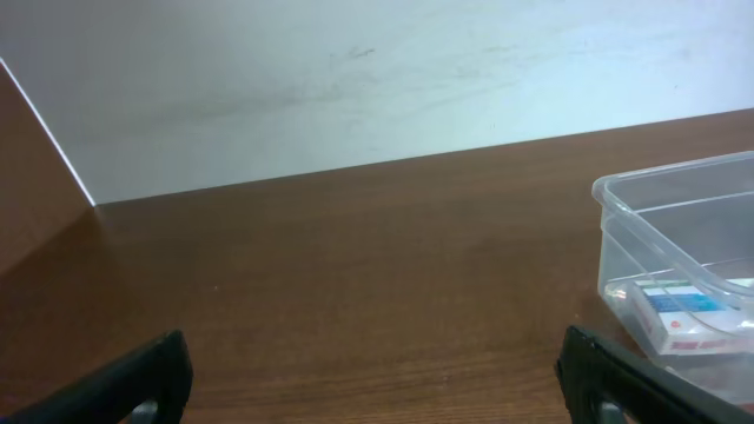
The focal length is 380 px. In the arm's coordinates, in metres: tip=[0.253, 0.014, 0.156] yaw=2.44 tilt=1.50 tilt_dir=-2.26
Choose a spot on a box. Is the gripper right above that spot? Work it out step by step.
Box: at (685, 313)
Going straight down, the gripper lands: below the picture
Offset right in the picture ≈ 0.173 m
Offset up in the picture ≈ 0.108 m
Picture right, in the arm's axes = (cos(yaw), sin(yaw)) = (cos(2.44), sin(2.44)) = (-0.764, 0.645)
Picture up, in the arm's axes = (-sin(yaw), cos(yaw)) = (-0.645, -0.764)
Move = offset right · picture right + offset up · picture up = 0.173 · (-0.764, 0.645) + 0.108 · (-0.645, -0.764) = (-0.202, 0.029) m
New position = tip + move = (0.253, 0.014) + (-0.202, 0.029) = (0.051, 0.043) m
Length of the move = √((-0.202)² + 0.029²) = 0.204 m
Lined up (within 0.02 m)? 0.204 ≥ 0.02, so no
